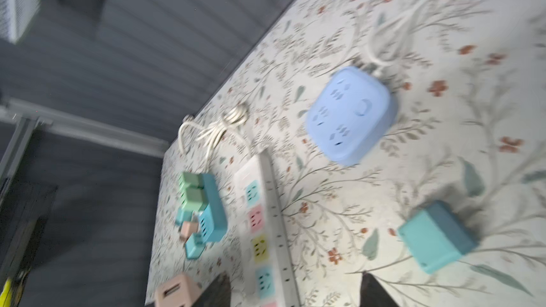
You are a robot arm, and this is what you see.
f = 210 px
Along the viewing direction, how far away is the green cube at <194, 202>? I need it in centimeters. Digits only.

43.5

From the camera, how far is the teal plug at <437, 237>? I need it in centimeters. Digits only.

17.2

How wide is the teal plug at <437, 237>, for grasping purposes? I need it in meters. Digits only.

0.044

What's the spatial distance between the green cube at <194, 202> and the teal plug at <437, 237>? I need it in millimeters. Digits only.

412

